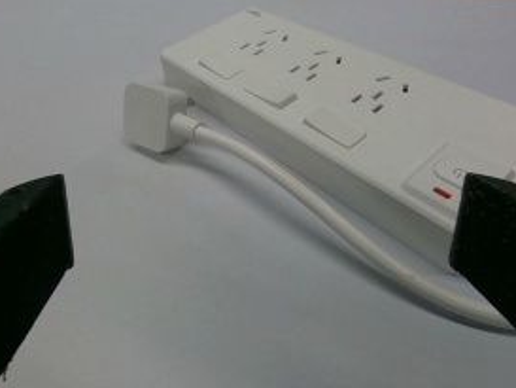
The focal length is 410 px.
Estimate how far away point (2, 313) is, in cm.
6.8
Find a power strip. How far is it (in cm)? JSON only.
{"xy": [377, 127], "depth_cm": 19.8}
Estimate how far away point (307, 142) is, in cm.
19.8
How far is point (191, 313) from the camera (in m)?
0.167
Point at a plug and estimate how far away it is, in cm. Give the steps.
Position in the image: (154, 103)
Edge pixels: (154, 86), (154, 150)
Apparent span = 150 - 86 = 64 px
Real span ~ 3.6 cm
Depth = focal length * real span / apparent span = 410 * 3.6 / 64 = 23.1 cm
